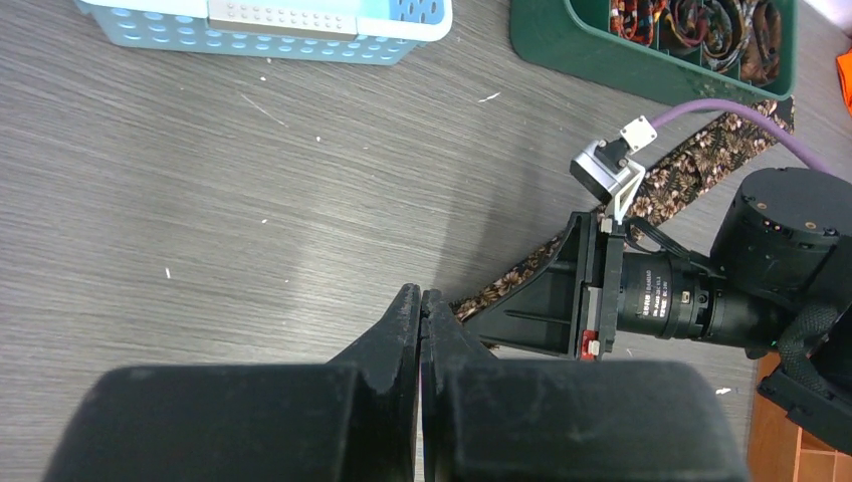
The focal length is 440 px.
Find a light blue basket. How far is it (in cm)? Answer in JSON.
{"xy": [383, 27], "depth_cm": 25.6}
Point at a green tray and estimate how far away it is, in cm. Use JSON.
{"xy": [563, 40], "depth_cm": 34.6}
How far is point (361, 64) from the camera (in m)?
0.336
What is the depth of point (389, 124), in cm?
34.5
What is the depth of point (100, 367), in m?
0.265
